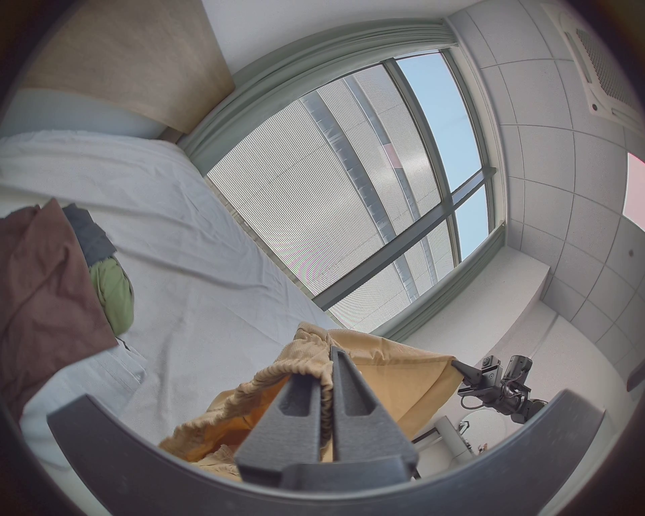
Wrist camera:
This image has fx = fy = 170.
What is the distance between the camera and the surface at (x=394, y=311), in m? 1.84 m
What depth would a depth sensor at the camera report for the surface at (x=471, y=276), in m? 1.84 m
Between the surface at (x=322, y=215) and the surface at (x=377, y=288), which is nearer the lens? the surface at (x=322, y=215)
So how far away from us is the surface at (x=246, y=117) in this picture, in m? 0.75 m
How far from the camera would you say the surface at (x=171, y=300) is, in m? 0.31 m
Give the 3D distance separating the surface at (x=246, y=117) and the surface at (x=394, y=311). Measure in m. 2.15 m
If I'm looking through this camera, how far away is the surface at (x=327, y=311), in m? 1.55 m
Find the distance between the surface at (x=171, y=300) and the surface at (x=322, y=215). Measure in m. 1.12 m
